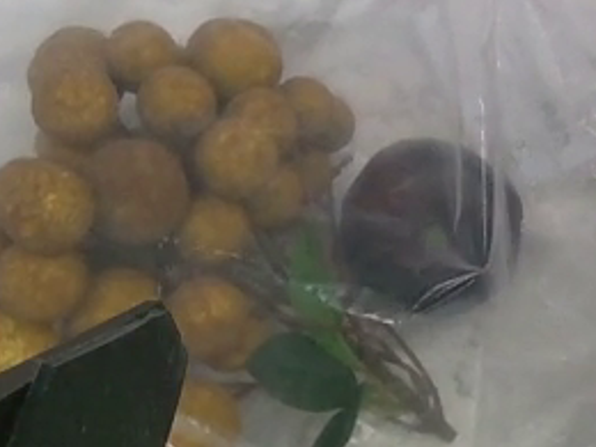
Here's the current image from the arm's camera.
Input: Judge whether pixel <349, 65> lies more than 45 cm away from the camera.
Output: no
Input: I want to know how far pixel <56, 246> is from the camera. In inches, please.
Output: 9.8 in
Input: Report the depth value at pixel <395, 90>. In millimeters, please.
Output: 357 mm
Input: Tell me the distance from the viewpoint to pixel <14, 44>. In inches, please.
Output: 13.2 in
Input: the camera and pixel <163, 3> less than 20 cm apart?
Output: no
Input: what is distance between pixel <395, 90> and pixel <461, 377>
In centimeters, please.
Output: 11.6 cm
